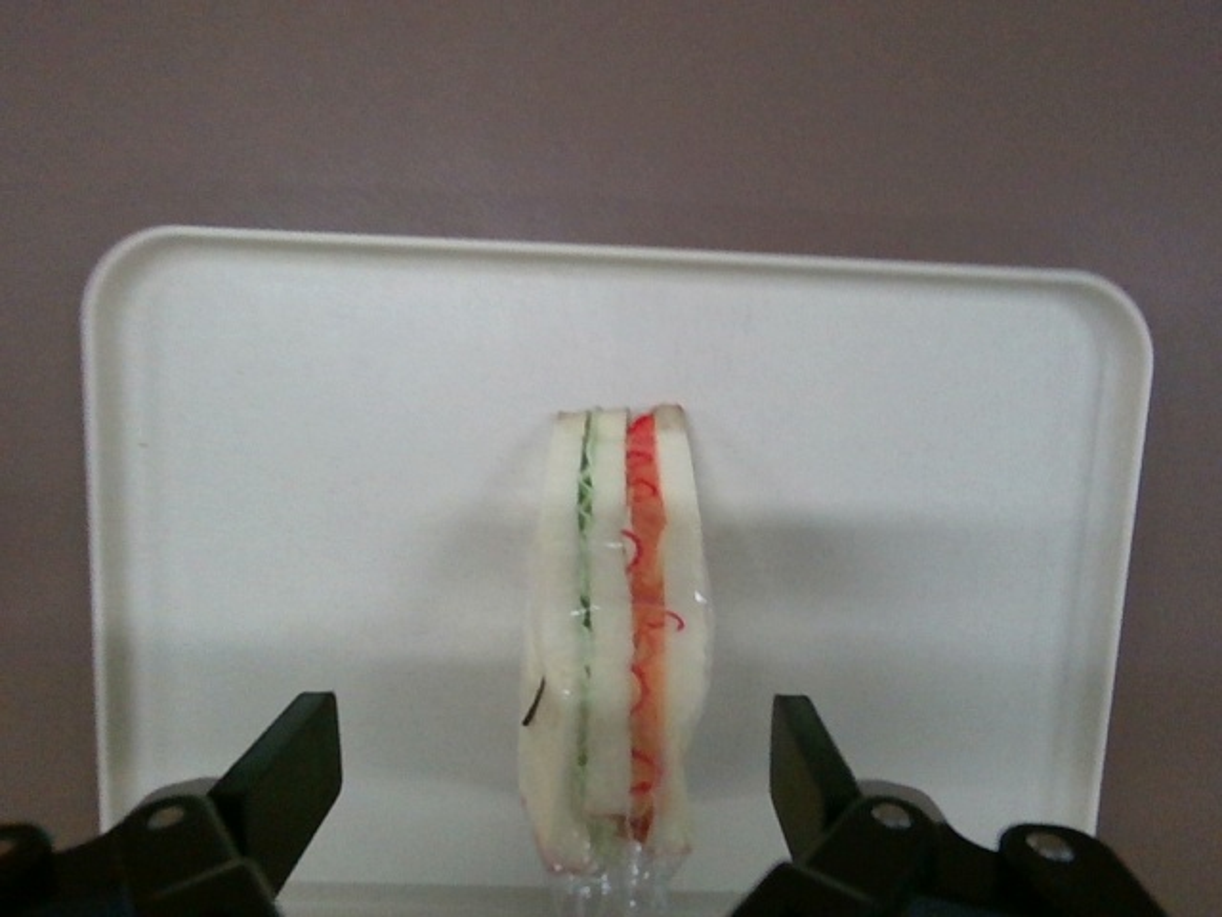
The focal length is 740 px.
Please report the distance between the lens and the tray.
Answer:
27.0 centimeters
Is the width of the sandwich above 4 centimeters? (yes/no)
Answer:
Yes
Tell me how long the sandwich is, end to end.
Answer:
14.6 centimeters
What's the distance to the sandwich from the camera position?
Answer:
20.2 centimeters
